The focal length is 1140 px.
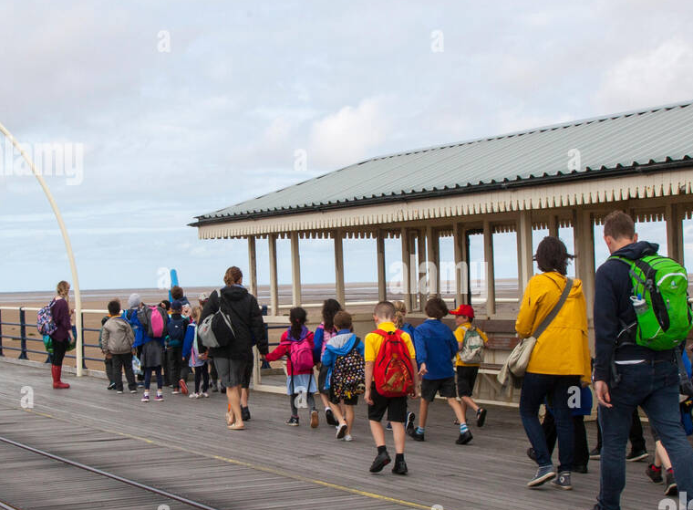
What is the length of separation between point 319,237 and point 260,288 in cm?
2006

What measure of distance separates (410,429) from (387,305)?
3.31m

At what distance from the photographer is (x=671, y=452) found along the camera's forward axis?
706 centimetres

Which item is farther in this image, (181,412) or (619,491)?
(181,412)

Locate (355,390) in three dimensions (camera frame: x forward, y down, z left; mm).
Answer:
(12023, 1436, -90)

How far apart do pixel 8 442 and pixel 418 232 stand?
9.76 meters

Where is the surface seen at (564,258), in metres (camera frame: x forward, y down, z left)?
(8.84, 0.03, -1.71)

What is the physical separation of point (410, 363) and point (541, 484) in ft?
5.48

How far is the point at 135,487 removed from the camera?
32.2 feet

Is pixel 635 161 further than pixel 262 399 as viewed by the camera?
No

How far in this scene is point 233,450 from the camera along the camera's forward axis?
1210 centimetres

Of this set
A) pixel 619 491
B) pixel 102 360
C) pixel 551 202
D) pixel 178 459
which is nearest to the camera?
pixel 619 491

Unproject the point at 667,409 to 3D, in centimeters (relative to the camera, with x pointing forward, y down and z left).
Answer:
(715, 99, -206)

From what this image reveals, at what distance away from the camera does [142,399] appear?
18105mm

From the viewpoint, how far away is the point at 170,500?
30.1ft

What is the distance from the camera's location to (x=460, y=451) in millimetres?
11704

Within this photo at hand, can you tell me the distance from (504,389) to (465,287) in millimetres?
3193

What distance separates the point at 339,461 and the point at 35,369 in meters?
14.9

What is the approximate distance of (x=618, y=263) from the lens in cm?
715

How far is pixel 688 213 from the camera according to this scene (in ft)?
54.3

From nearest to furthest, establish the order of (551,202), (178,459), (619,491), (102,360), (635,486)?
(619,491) → (635,486) → (178,459) → (551,202) → (102,360)

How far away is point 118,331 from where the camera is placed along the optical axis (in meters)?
18.6
